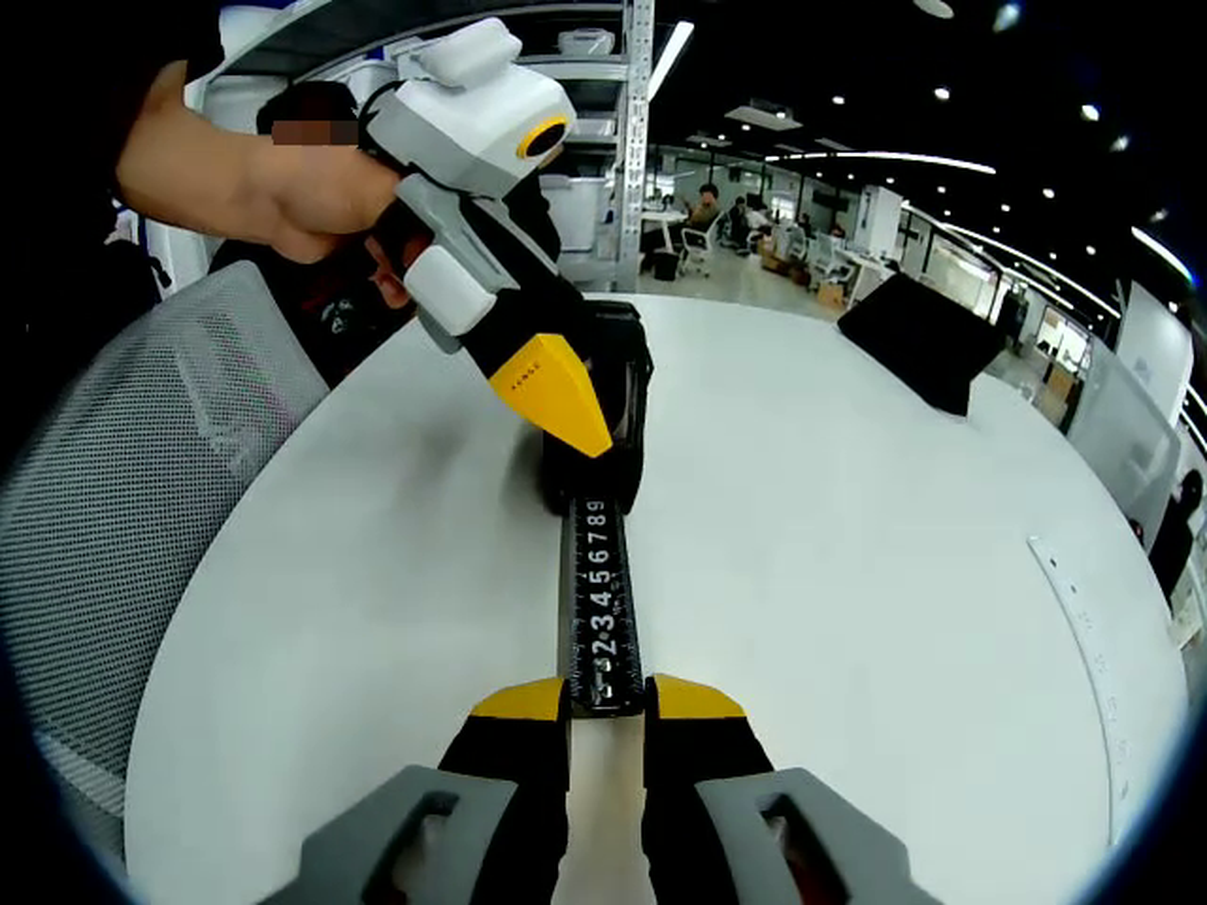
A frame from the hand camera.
### Before I do anything, I need to know how wide the tape measure at (x=606, y=677) is. No need to be exact.
2 centimetres.

### depth from camera for the tape measure at (x=606, y=677)
No need to be exact.
11 centimetres.

